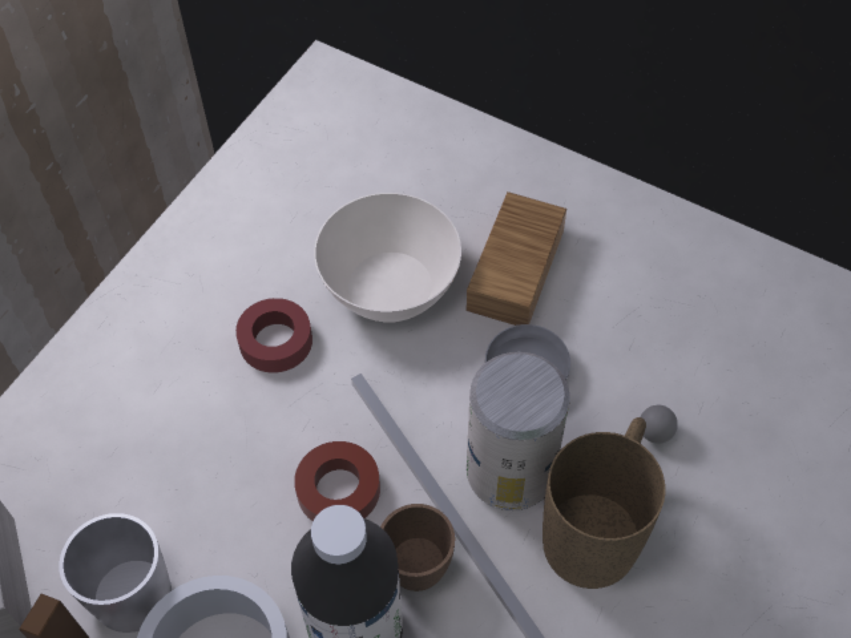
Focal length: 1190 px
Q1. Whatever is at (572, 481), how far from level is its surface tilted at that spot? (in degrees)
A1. approx. 87°

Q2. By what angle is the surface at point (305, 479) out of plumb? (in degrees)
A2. approx. 90°

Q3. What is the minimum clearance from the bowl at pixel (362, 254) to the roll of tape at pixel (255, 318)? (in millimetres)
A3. approx. 26 mm

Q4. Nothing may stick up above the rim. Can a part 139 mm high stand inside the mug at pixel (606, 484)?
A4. no

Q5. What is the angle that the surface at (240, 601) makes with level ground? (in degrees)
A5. approx. 90°

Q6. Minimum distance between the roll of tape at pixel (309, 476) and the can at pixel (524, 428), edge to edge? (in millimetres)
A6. approx. 63 mm

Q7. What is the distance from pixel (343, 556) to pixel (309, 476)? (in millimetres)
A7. approx. 201 mm

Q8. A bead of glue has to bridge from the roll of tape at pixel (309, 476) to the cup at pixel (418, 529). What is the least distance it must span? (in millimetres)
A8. approx. 28 mm

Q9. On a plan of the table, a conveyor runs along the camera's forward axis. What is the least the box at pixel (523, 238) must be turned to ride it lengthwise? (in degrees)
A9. approx. 21°

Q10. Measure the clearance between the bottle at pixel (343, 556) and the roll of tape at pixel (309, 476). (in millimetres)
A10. approx. 44 mm

